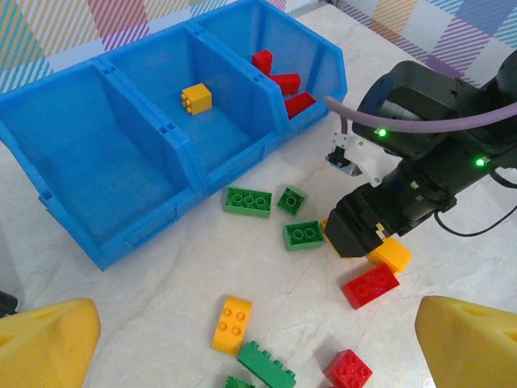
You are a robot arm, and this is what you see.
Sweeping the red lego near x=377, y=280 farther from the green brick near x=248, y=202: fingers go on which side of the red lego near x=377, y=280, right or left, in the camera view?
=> left
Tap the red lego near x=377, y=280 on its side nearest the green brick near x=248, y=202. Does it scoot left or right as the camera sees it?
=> right
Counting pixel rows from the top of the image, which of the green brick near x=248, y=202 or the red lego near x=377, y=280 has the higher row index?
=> the red lego
